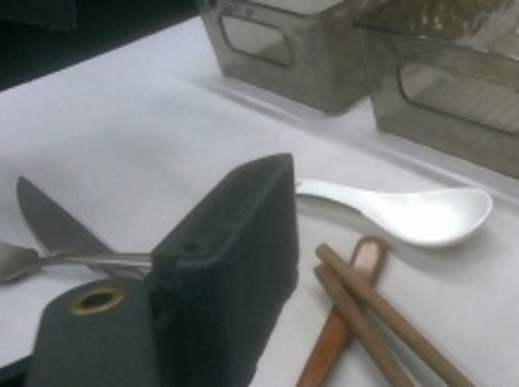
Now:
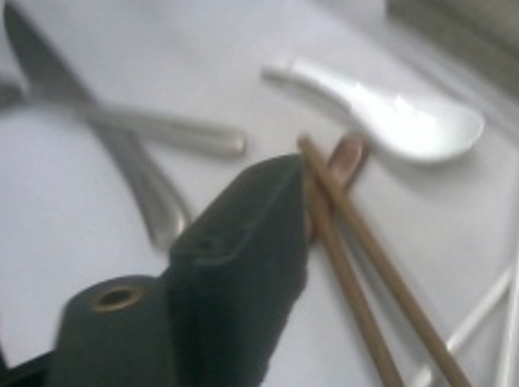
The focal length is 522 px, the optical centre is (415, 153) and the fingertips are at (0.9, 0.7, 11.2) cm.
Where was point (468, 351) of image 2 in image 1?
out of view
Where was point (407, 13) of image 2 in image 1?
[397, 124]
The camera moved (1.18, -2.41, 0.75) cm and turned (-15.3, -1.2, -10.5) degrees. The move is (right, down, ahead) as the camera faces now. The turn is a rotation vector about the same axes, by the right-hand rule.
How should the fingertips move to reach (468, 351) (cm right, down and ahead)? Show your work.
Match in image 1: out of view, so can't triangulate
Estimated depth ≈ 19.5 cm
Right of the camera = (x - centre x) * depth / focal length = (468 - 415) * 19.5 / 522 = 2.0 cm
Down from the camera = (y - centre y) * depth / focal length = (351 - 153) * 19.5 / 522 = 7.4 cm
Offset = (right, down, depth) - fingertips = (2.0, 7.4, 19.5) - (0.9, 0.7, 11.2) = (1.1, 6.7, 8.3) cm
Between the fingers? no
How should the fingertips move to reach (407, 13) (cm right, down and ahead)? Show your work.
Match in image 1: (397, 124)
Lens distortion: small
With the camera's turn undone = (397, 124) rotated by (15.3, 1.2, 10.5) degrees = (426, -23)
Parallax in y = -23 - 13 = -36 px
Pixels from centre = -23 - 153 = -176 px
Depth = (focal length * move down - pixels from centre * move ahead) / parallax = (522 * (-2.41) - (-176) * 0.75) / (-36) = (-1258.02 - (-132)) / (-36) = -1126.02 / (-36) = 31.3 cm
Right of the camera = (x - centre x) * depth / focal length = (407 - 415) * 31.3 / 522 = -0.5 cm
Down from the camera = (y - centre y) * depth / focal length = (13 - 153) * 31.3 / 522 = -8.4 cm
Offset = (right, down, depth) - fingertips = (-0.5, -8.4, 31.3) - (0.9, 0.7, 11.2) = (-1.4, -9.1, 20.1) cm
Between the fingers? no
